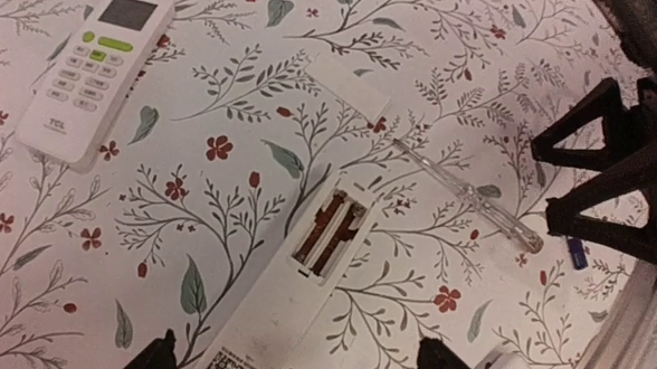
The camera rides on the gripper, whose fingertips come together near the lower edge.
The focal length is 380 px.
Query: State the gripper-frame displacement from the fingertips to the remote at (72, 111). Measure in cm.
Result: 13.6 centimetres to the left; 3.1 centimetres up; 13.4 centimetres forward
